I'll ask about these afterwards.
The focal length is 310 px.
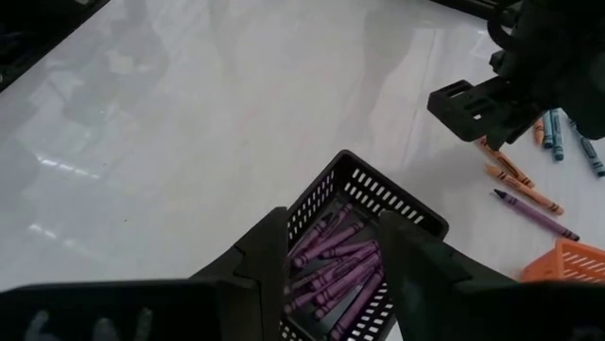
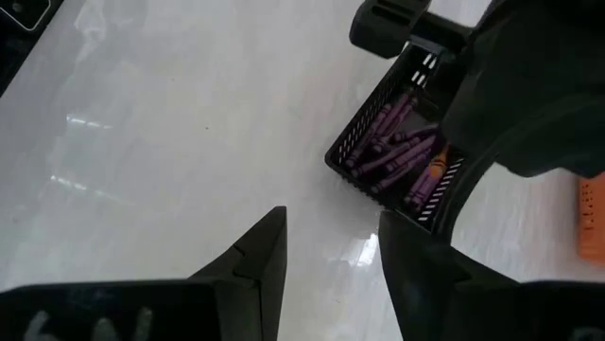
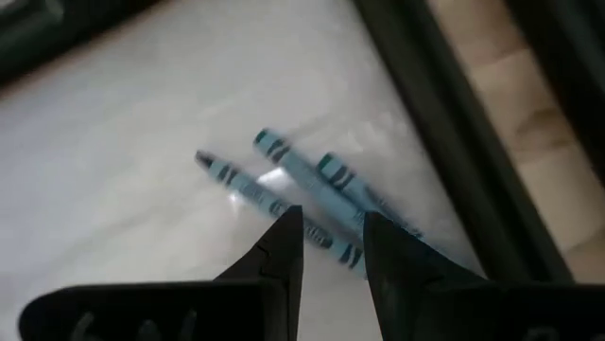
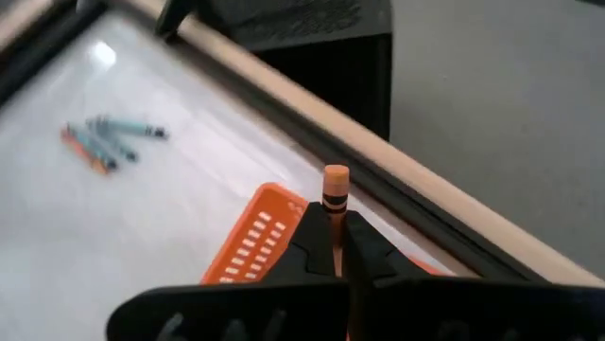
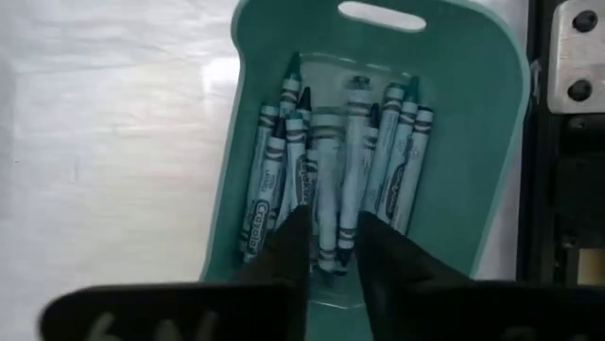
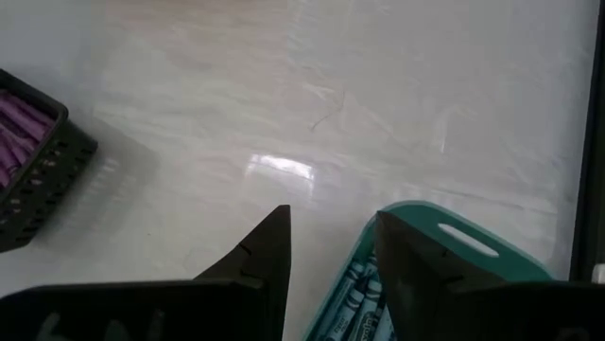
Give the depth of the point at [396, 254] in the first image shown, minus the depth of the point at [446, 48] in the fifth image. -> -1.5 in
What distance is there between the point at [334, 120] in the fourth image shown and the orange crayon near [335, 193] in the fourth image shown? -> around 7.1 in
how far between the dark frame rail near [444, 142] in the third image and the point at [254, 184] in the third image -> around 3.2 in
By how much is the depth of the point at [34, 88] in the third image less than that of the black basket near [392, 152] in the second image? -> 5.6 in
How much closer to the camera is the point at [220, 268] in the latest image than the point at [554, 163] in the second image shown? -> 2.3 in
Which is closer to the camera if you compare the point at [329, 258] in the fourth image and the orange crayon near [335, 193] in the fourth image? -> the point at [329, 258] in the fourth image
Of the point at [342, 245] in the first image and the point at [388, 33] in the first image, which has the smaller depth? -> the point at [342, 245] in the first image
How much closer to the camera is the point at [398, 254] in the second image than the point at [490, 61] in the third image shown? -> 1.4 in
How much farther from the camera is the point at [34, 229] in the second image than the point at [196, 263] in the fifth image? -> 3.9 in
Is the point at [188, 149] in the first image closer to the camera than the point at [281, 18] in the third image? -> no
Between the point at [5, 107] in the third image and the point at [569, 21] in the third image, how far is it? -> around 10.2 in
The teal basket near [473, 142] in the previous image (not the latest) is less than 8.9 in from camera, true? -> yes
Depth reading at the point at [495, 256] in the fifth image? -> around 6.6 in
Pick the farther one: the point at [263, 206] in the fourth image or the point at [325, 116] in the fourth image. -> the point at [325, 116] in the fourth image
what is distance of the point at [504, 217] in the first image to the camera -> around 13.0 in
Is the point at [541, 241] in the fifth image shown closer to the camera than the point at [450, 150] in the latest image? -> yes
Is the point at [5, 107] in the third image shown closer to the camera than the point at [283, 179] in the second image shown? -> yes
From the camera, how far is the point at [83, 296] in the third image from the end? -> around 10.9 in
